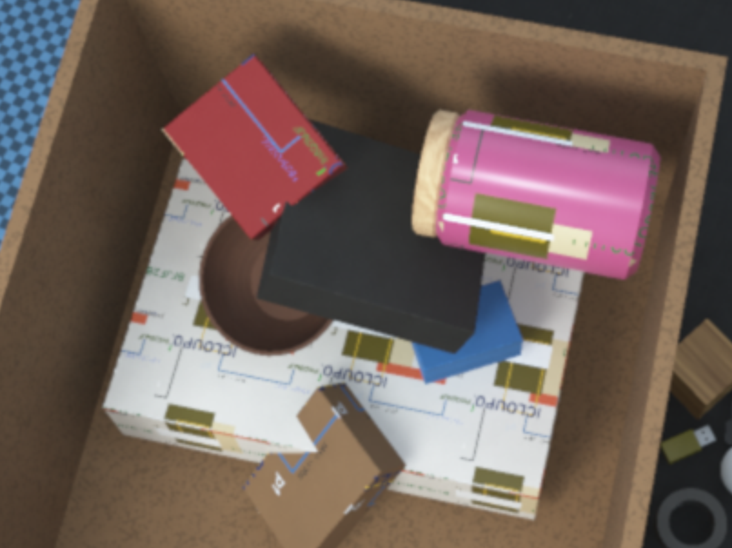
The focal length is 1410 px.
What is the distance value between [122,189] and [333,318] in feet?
0.669

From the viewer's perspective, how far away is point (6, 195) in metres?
1.910

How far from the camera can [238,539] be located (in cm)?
99.7

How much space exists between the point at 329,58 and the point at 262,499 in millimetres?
305

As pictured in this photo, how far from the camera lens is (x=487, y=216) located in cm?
84.1

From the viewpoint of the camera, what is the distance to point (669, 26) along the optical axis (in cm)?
110.4

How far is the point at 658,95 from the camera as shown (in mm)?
893

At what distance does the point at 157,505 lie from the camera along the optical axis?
1.010 metres

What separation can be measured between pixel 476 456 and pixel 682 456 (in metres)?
0.161

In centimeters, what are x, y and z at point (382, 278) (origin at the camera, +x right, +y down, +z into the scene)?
(1.0, 0.3, 88.4)

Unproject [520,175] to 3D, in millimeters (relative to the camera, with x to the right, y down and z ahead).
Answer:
(91, -59, 833)

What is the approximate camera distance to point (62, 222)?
90.8 cm

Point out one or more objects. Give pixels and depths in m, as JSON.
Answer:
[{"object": "block", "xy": [705, 369], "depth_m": 0.966}, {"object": "plug", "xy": [685, 443], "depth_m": 0.986}, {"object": "jar", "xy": [536, 191], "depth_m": 0.831}]

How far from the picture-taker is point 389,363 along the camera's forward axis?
37.70 inches
